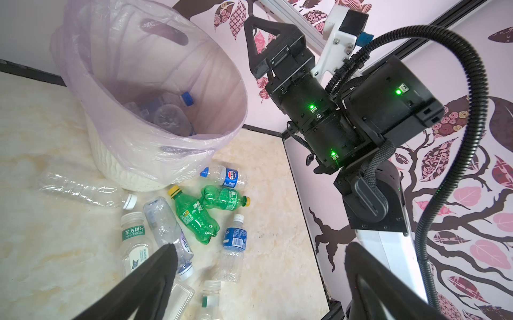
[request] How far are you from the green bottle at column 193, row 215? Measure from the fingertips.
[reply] 15.7 in
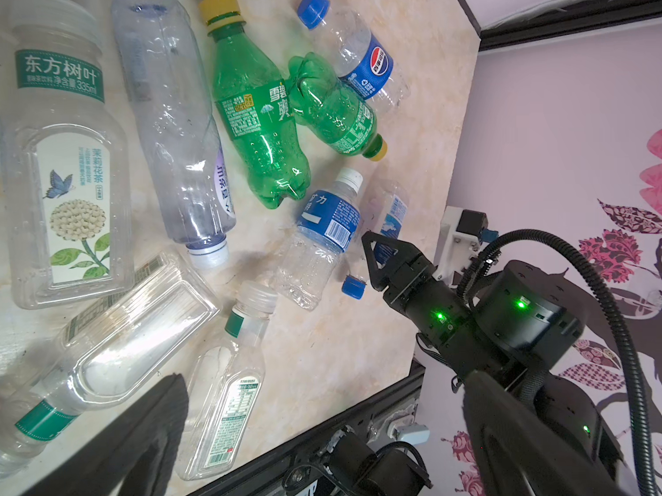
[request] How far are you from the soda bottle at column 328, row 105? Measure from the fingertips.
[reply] 10.0 in
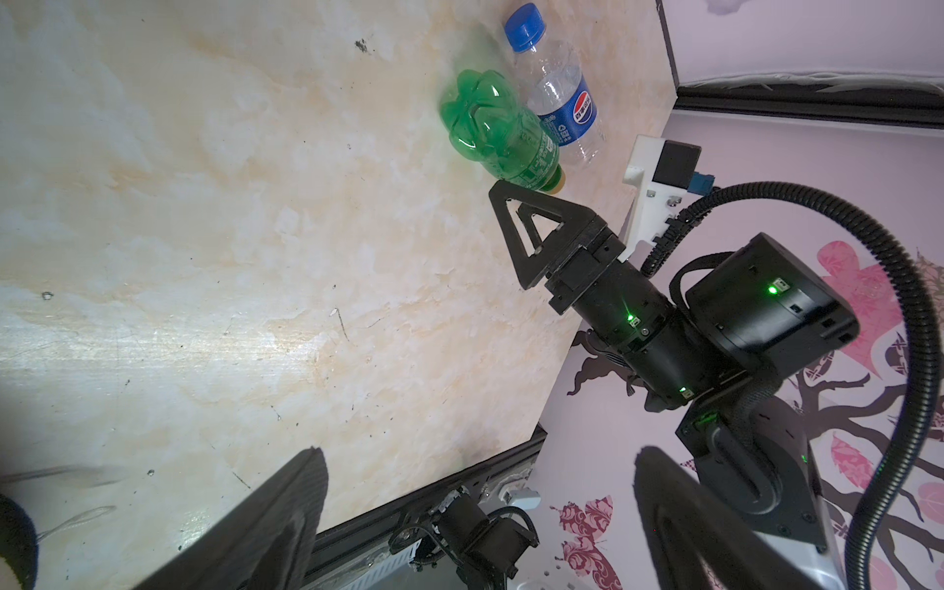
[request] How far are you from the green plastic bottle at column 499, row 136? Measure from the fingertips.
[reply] 9.4 in
